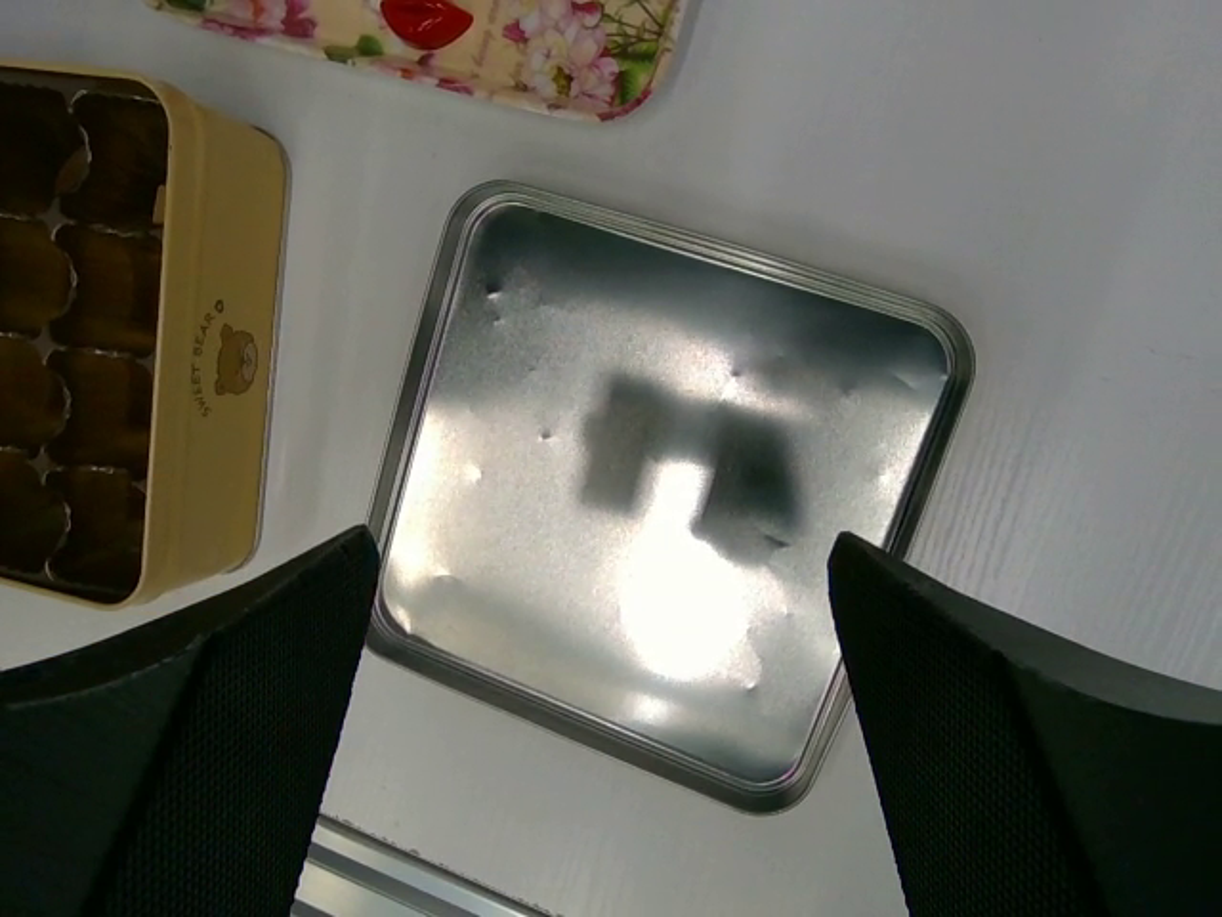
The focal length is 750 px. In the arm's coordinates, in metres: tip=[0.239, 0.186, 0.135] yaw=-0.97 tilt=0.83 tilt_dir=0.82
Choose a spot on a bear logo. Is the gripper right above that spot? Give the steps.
Bear logo: pixel (239, 354)
Going straight down, the gripper lands at: (687, 485)
Gap right in the image ≈ -0.166 m
Gap up in the image ≈ 0.047 m
Image right, in the arm's axes = (cos(yaw), sin(yaw)) = (cos(-0.97), sin(-0.97)) = (0.565, -0.825)
Image up, in the arm's axes = (-sin(yaw), cos(yaw)) = (0.825, 0.565)
Move = gap right × image right + gap up × image up = -0.166 × (0.565, -0.825) + 0.047 × (0.825, 0.565) = (-0.055, 0.164) m
Goal = tip + move = (0.239, 0.186) + (-0.055, 0.164) = (0.184, 0.350) m
Length of the move = √((-0.055)² + 0.164²) = 0.173 m
Lined up (within 0.02 m)? 0.173 ≥ 0.02, so no
